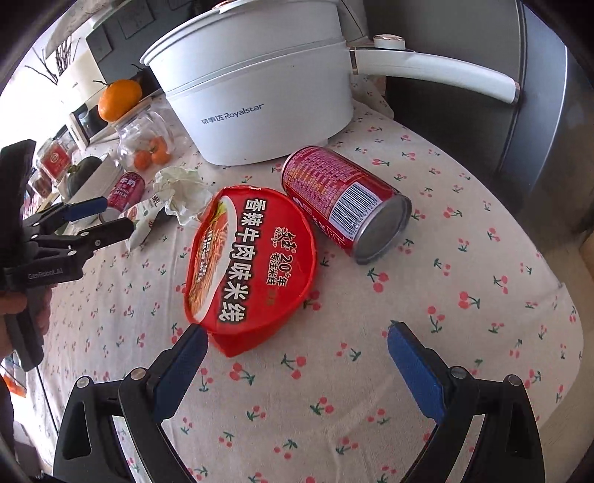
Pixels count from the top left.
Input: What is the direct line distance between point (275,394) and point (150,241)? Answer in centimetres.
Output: 21.1 cm
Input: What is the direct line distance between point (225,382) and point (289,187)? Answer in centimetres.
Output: 13.8 cm
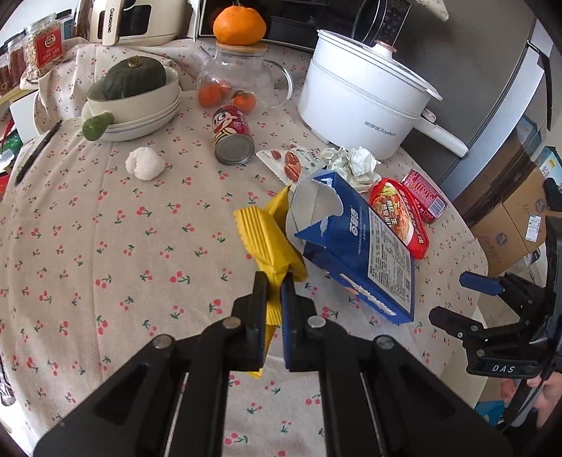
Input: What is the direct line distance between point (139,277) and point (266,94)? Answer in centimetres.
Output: 35.5 cm
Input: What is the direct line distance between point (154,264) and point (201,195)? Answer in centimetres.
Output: 9.6 cm
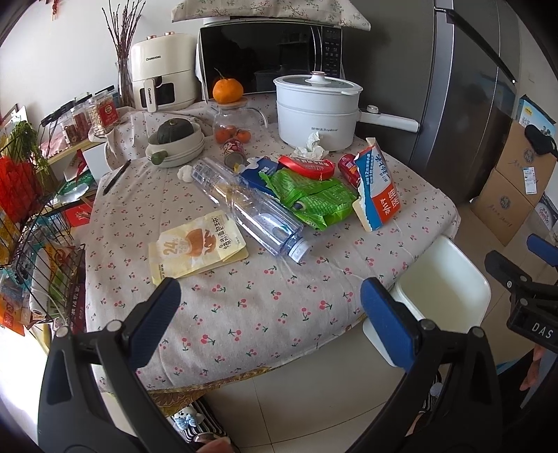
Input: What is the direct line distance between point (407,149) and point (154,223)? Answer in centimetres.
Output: 76.5 cm
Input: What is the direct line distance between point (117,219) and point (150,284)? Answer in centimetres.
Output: 20.1 cm
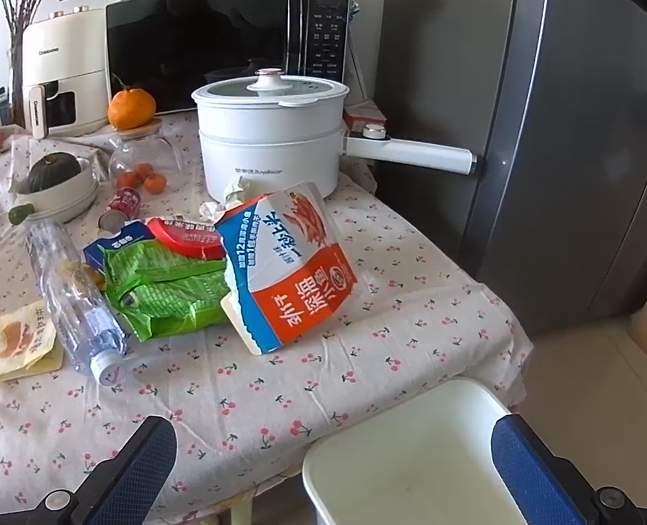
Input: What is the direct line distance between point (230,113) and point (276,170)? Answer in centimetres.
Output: 10.2 cm
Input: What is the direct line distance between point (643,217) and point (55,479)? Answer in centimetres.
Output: 108.0 cm
